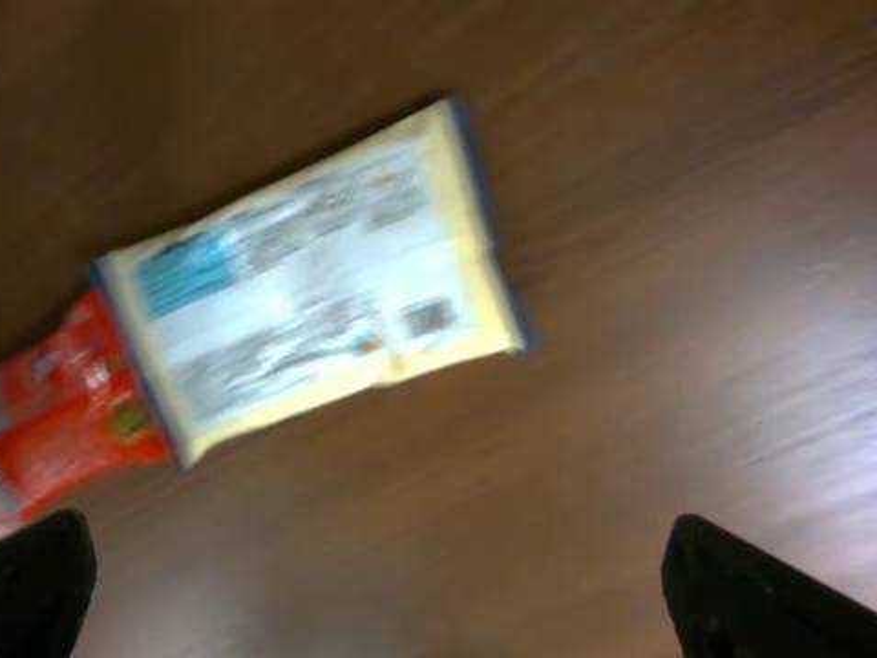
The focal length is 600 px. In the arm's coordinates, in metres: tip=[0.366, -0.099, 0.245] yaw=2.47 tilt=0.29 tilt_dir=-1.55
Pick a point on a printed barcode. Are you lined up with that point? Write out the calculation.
Printed barcode: pixel (428, 318)
Spot straight below the gripper: (460, 309)
Error right in the picture ≈ -0.016 m
Error up in the picture ≈ -0.006 m
Picture right, in the arm's axes = (cos(yaw), sin(yaw)) = (cos(2.47), sin(2.47)) = (-0.783, 0.622)
Picture up, in the arm's axes = (-sin(yaw), cos(yaw)) = (-0.622, -0.783)
Move = error right * picture right + error up * picture up = -0.016 * (-0.783, 0.622) + (-0.006) * (-0.622, -0.783) = (0.016, -0.005) m
Target = tip + move = (0.366, -0.099) + (0.016, -0.005) = (0.382, -0.104) m
Length of the move = sqrt(0.016^2 + (-0.005)^2) = 0.017 m
Lined up (within 0.02 m)? 0.017 < 0.02, so yes
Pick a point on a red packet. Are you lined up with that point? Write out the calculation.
Red packet: pixel (50, 417)
Spot straight below the gripper: (460, 309)
Error right in the picture ≈ -0.250 m
Error up in the picture ≈ -0.079 m
Picture right, in the arm's axes = (cos(yaw), sin(yaw)) = (cos(2.47), sin(2.47)) = (-0.783, 0.622)
Picture up, in the arm's axes = (-sin(yaw), cos(yaw)) = (-0.622, -0.783)
Move = error right * picture right + error up * picture up = -0.250 * (-0.783, 0.622) + (-0.079) * (-0.622, -0.783) = (0.245, -0.094) m
Target = tip + move = (0.366, -0.099) + (0.245, -0.094) = (0.611, -0.193) m
Length of the move = sqrt(0.245^2 + (-0.094)^2) = 0.262 m
Lined up (within 0.02 m)? 0.262 >= 0.02, so no
